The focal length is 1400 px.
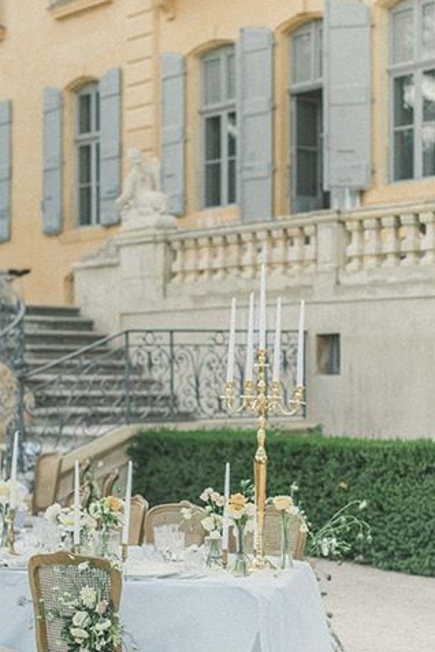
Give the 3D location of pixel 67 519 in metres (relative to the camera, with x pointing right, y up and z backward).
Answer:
(-0.67, -0.87, -6.23)

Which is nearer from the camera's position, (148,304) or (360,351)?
(360,351)

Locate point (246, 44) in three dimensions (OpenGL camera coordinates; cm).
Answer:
(36, 350, -1754)

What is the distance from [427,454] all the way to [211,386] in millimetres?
4183

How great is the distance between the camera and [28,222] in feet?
70.1

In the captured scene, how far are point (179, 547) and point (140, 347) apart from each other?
9.46 metres

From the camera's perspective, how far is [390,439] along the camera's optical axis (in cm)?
1233

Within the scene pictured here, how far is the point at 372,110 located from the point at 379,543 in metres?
6.38

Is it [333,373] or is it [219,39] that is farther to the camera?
[219,39]

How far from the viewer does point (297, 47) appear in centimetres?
1736

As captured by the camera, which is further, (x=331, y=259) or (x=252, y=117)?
(x=252, y=117)

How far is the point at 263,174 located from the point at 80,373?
3849 millimetres

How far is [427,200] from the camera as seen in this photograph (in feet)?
42.6

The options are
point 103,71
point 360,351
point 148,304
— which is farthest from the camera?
point 103,71

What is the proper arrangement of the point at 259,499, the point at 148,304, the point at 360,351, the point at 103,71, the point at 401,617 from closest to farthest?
the point at 259,499, the point at 401,617, the point at 360,351, the point at 148,304, the point at 103,71

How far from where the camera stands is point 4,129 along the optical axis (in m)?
22.0

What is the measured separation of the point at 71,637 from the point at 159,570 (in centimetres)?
65

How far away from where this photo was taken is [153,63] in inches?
751

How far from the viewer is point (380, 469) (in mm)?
11355

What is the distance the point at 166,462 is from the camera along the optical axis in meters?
13.3

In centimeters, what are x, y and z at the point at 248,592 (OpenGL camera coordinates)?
(13, -112, -585)

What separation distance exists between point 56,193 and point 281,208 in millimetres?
4734

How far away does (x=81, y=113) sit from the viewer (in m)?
20.9
